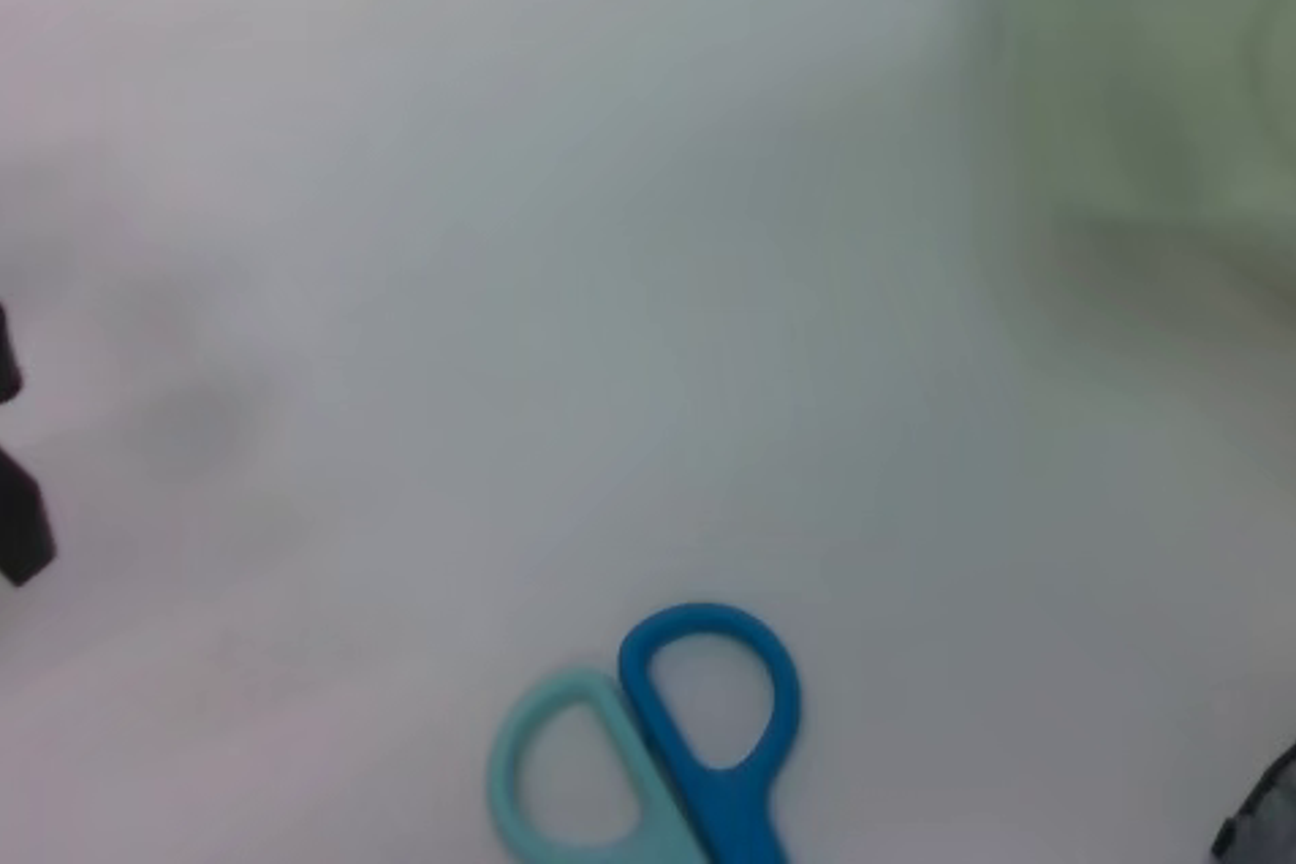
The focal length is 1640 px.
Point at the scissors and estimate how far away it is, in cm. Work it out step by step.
Pixel: (718, 821)
Edge pixels: (498, 733), (794, 733)
Span in the image = 794 - 498 = 296 px
Real span ~ 4.9 cm
Depth = focal length * real span / span in the image = 1640 * 4.9 / 296 = 27.1 cm
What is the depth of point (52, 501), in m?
0.315
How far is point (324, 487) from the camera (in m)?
0.312
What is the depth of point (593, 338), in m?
0.328
